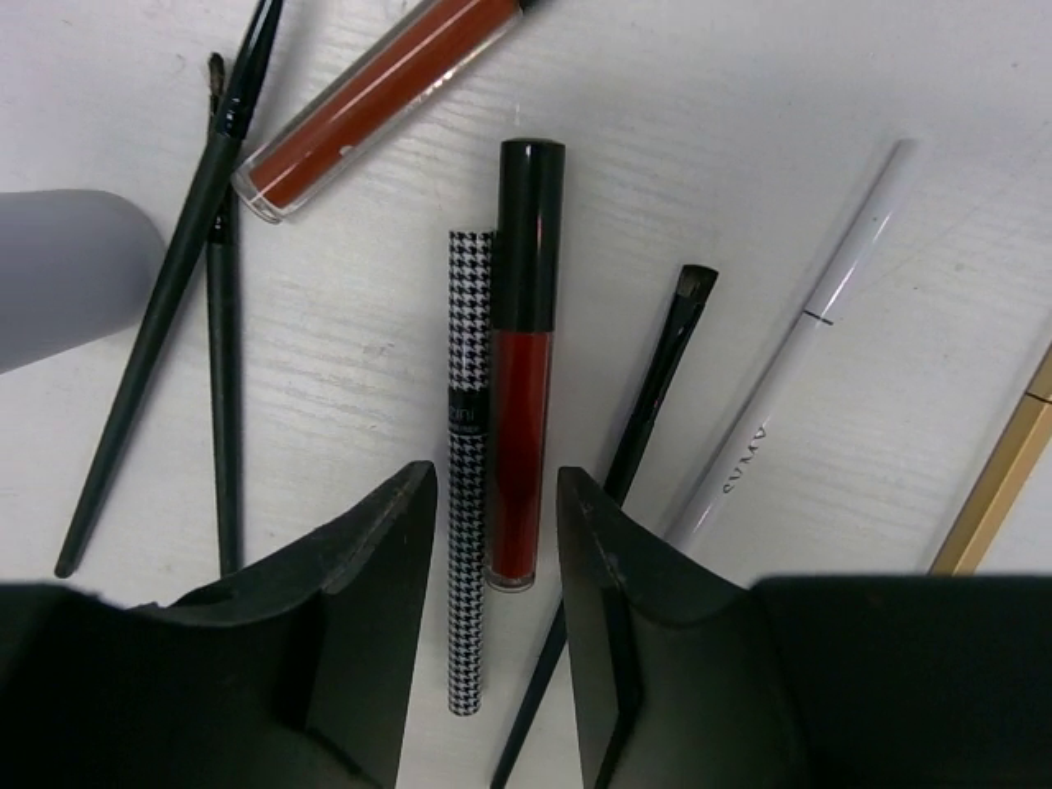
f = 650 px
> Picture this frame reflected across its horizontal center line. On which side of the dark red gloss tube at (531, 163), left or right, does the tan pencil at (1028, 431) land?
right
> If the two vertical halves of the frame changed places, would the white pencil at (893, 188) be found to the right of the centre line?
no
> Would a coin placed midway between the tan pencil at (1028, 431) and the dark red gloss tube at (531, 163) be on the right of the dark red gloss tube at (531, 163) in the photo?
yes
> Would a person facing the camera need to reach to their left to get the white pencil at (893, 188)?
yes
